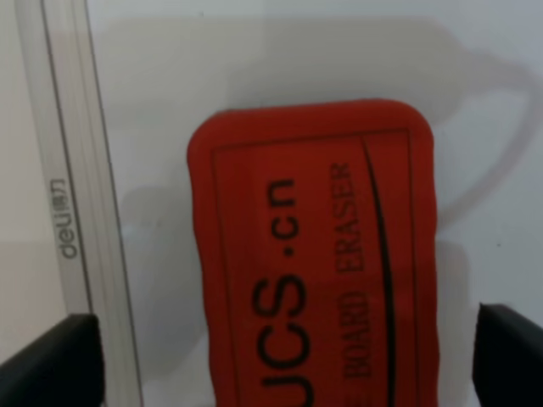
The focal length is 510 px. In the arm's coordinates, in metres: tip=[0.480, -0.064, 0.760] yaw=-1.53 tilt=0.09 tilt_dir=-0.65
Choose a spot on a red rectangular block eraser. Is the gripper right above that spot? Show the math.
Red rectangular block eraser: pixel (314, 255)
Going straight down, the gripper lands at: (288, 331)
Gap right in the image ~ 0.006 m
Gap up in the image ~ 0.019 m
Image right, in the arm's axes = (cos(yaw), sin(yaw)) = (cos(-1.53), sin(-1.53)) = (0.041, -0.999)
Image up, in the arm's axes = (-sin(yaw), cos(yaw)) = (0.999, 0.041)
Move = gap right * image right + gap up * image up = 0.006 * (0.041, -0.999) + 0.019 * (0.999, 0.041) = (0.019, -0.005) m
New position = tip + move = (0.480, -0.064) + (0.019, -0.005) = (0.499, -0.069) m
Length of the move = sqrt(0.019**2 + (-0.005)**2) = 0.01965 m
Lined up (within 0.02 m)? 0.01965 < 0.02, so yes
